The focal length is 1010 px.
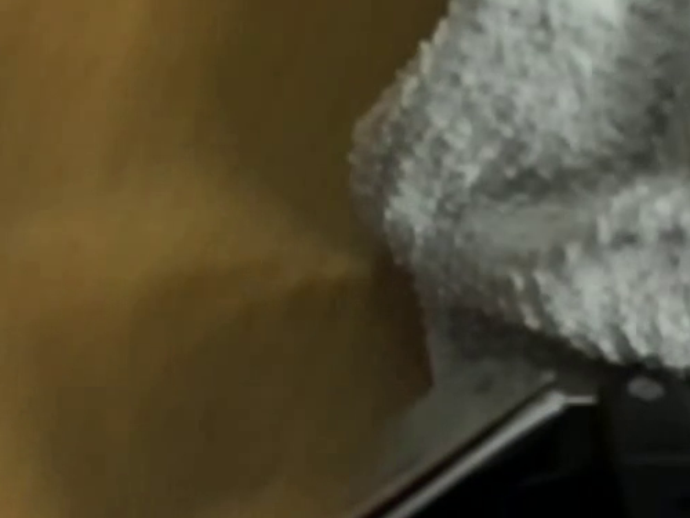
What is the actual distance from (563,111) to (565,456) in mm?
46

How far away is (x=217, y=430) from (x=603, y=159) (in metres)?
0.094

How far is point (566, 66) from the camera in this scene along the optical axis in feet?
0.434

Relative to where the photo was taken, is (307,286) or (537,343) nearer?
(537,343)

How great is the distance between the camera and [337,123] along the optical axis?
17.5cm

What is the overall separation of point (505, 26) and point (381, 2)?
41mm

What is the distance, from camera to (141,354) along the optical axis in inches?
7.50

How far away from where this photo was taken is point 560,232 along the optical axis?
5.10 inches

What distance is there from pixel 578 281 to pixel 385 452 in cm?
3.4

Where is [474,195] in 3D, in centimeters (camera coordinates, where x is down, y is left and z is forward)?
(-0.9, -1.8, 14.2)

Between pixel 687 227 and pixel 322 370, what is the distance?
0.280 ft

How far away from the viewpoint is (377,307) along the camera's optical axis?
18.6cm

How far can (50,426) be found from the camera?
190 millimetres

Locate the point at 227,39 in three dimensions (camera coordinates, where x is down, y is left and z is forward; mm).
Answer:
(-36, 19, 172)

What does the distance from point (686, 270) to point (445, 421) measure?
0.037 m

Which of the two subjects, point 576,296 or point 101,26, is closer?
point 576,296

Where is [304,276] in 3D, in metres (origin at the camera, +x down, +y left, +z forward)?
(0.003, 0.007, 0.184)

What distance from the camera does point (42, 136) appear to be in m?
0.175

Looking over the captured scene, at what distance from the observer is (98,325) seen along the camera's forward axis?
7.29 inches

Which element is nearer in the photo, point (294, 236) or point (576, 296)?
point (576, 296)

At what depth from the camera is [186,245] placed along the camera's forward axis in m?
0.185
